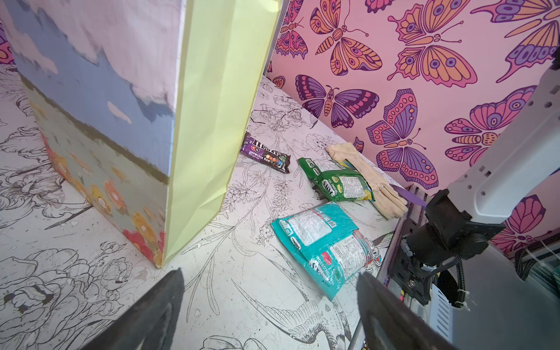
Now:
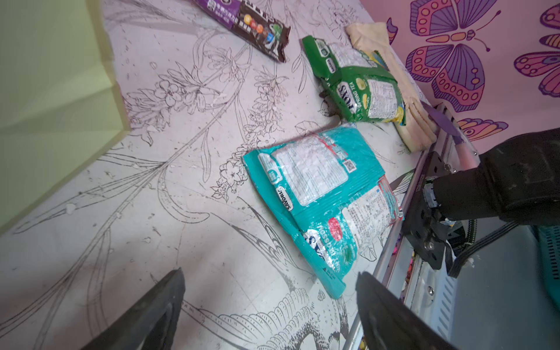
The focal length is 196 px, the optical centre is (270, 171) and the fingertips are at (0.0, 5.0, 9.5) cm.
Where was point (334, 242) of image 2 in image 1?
[327, 266]
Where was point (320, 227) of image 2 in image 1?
[317, 257]
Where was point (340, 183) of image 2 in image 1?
[327, 233]
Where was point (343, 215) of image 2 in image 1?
[330, 250]
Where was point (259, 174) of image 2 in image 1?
[280, 231]
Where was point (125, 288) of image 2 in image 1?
[221, 283]
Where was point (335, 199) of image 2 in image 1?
[325, 242]
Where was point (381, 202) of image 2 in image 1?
[356, 244]
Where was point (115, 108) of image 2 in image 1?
[220, 202]
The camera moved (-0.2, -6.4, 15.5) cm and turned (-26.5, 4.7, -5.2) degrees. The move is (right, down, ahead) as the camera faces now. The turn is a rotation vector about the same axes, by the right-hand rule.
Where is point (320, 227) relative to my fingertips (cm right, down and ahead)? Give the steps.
Same point in image 1: (317, 257)
Lens distortion: small, but non-square pixels can throw off triangulation
Estimated depth ~ 16.5 cm
Right of the camera ~ 4.1 cm
Down from the camera ~ 4.4 cm
Offset = (right, down, depth) - fingertips = (4.1, 4.4, 16.5) - (0.0, 5.0, 9.5) = (4.1, -0.6, 7.0) cm
Would closing now pinch that exact spot? no
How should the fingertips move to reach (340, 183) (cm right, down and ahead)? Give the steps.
Same point in image 1: (327, 233)
Lens distortion: small, but non-square pixels can throw off triangulation
Estimated depth ~ 18.3 cm
Right of the camera = (x - centre x) * depth / focal length = (340 - 270) * 18.3 / 196 = 6.5 cm
Down from the camera = (y - centre y) * depth / focal length = (183 - 171) * 18.3 / 196 = 1.1 cm
Offset = (right, down, depth) - fingertips = (6.5, 1.1, 18.3) - (0.0, 5.0, 9.5) = (6.5, -3.9, 8.8) cm
Would closing now pinch that exact spot? no
